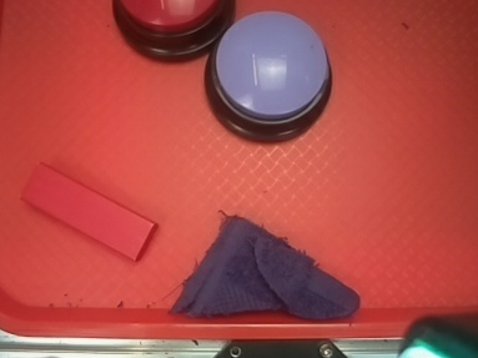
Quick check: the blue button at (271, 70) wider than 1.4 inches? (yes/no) Yes
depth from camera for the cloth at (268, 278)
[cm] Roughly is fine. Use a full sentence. Relative to the camera, the cloth at (268, 278) sits at a depth of 26 centimeters.
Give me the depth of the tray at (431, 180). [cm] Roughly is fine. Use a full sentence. The tray at (431, 180) lies at roughly 29 centimeters from the camera.
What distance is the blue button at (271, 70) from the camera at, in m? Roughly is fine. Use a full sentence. The range from the camera to the blue button at (271, 70) is 0.26 meters.
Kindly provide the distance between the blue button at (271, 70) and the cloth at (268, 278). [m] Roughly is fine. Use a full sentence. The estimated distance from the cloth at (268, 278) to the blue button at (271, 70) is 0.13 meters.
